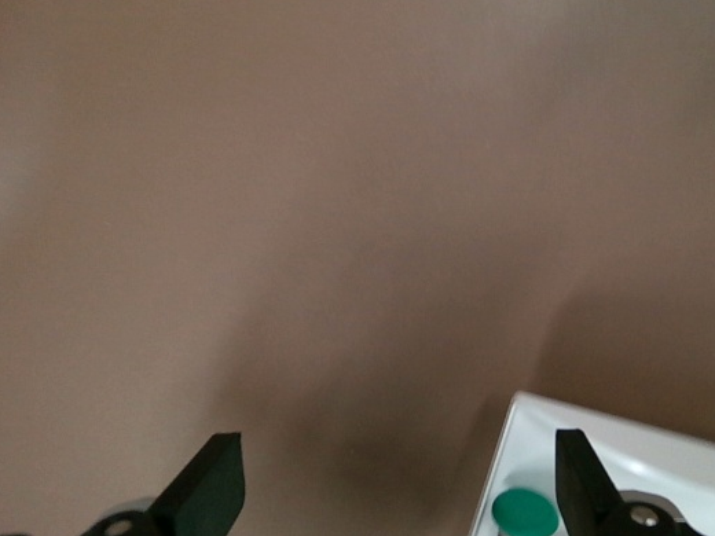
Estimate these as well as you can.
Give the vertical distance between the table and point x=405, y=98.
0 centimetres.
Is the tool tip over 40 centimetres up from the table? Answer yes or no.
No.
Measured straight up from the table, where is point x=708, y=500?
12 centimetres.
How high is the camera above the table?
37 centimetres.
